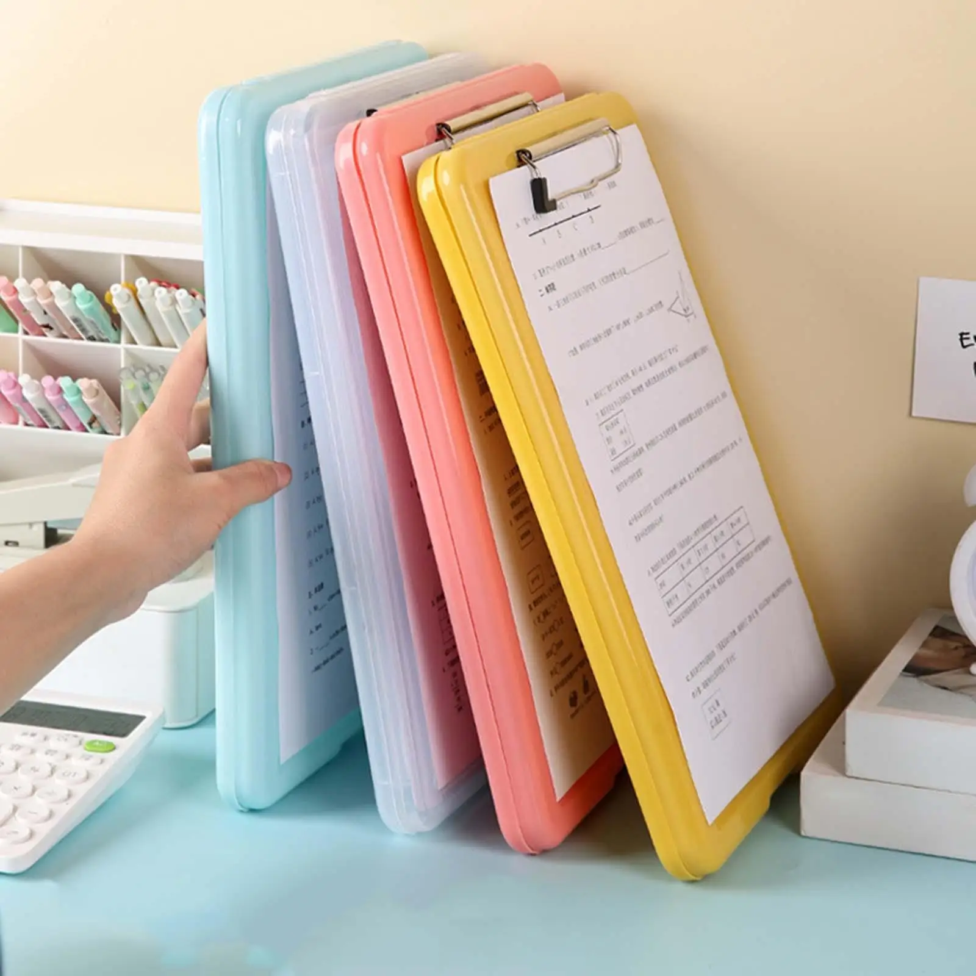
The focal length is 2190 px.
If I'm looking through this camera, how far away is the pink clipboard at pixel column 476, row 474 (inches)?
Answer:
Around 36.0 in.
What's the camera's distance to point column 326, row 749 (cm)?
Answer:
Somewhere near 102.8 cm.
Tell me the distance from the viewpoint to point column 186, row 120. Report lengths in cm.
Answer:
Around 113.8 cm.
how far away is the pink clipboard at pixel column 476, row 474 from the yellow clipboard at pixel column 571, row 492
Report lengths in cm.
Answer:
About 4.3 cm.
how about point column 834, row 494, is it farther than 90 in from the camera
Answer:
No.
